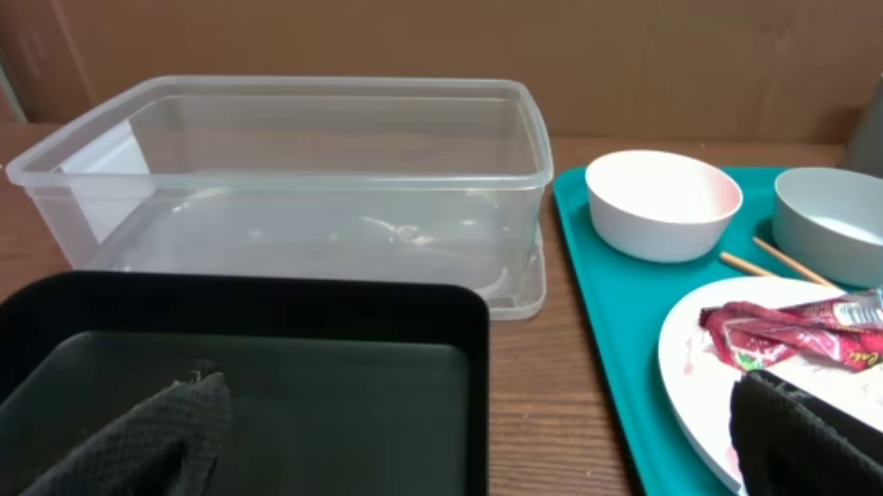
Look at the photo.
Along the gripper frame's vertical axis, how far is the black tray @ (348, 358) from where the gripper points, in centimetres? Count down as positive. 14.8
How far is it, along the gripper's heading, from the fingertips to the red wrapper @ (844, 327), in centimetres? 16.7
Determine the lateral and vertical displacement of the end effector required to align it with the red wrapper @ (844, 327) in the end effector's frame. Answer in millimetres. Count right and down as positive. 206, 122
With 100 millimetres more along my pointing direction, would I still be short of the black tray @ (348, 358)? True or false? true
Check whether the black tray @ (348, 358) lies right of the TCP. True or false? false
